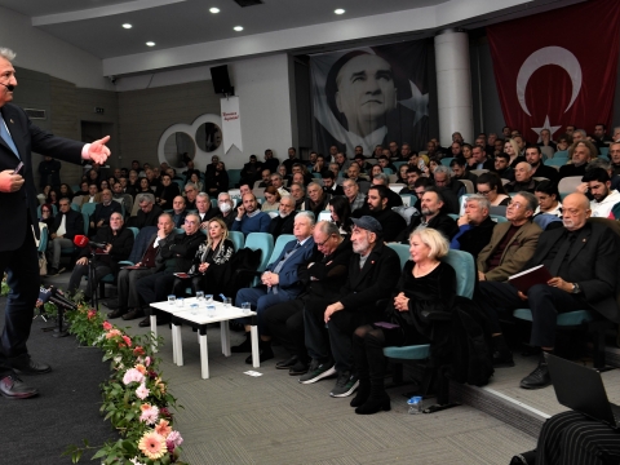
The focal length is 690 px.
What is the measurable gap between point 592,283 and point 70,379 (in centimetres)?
273

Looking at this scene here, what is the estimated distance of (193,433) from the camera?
11.5ft

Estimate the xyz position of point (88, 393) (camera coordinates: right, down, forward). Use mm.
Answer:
(-952, 691, 2972)

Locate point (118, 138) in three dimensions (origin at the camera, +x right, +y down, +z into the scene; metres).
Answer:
(-4.60, -2.24, 16.58)

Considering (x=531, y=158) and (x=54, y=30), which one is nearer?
(x=531, y=158)

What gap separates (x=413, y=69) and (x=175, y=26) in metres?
4.75

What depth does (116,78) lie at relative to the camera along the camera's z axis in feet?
53.5

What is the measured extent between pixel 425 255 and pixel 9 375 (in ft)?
7.04

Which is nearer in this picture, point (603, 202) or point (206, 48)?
point (603, 202)

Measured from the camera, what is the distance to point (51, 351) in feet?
12.2

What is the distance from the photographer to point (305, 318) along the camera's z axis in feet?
14.7

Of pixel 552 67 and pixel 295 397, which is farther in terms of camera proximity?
pixel 552 67

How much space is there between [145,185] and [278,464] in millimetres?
10116

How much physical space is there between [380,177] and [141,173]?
868cm

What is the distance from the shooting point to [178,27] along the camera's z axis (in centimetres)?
1360

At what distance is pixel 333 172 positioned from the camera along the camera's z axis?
419 inches

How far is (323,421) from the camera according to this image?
361cm

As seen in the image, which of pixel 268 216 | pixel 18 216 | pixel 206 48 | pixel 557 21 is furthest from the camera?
pixel 206 48

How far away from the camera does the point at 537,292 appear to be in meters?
3.74

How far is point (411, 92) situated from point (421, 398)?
35.6ft

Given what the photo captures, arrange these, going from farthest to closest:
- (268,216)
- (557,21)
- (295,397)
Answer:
1. (557,21)
2. (268,216)
3. (295,397)

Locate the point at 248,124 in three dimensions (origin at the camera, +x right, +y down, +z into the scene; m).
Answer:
(-1.35, -2.38, 15.28)

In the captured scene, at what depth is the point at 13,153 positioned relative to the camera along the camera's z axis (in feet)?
9.24
